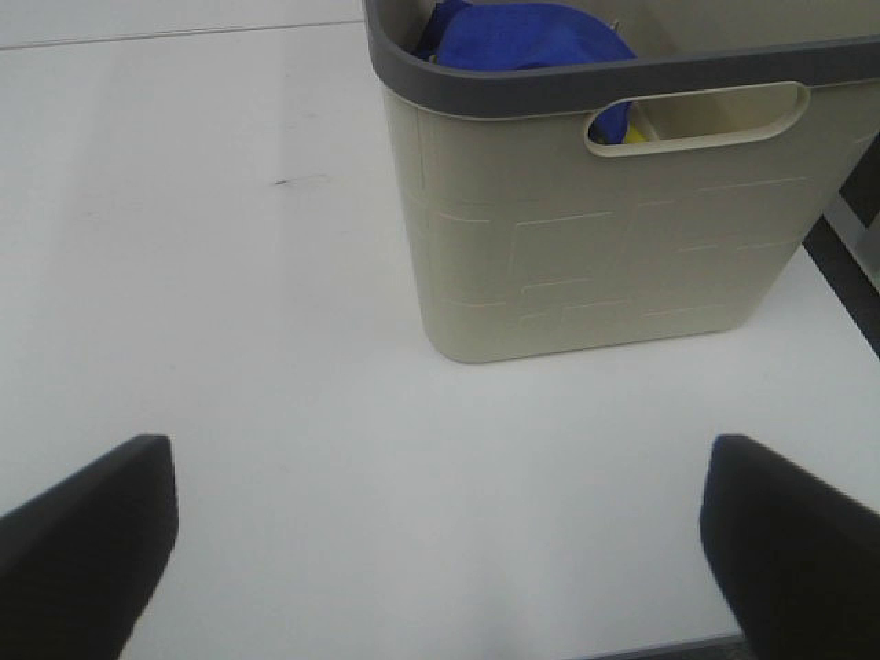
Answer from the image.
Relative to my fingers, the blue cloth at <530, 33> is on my right.
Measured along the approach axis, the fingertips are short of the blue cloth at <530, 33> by 43.1 centimeters.
